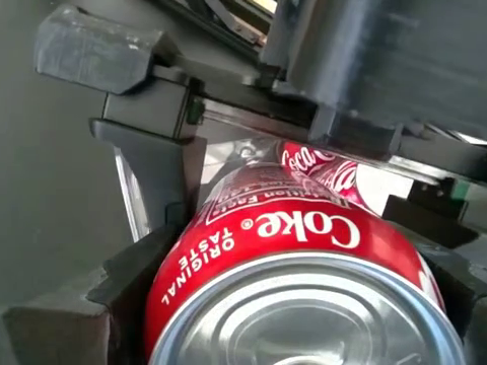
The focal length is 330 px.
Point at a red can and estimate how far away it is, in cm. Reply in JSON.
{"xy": [293, 283], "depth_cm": 6.4}
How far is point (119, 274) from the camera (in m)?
0.070
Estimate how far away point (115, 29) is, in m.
0.089
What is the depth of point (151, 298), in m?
0.071
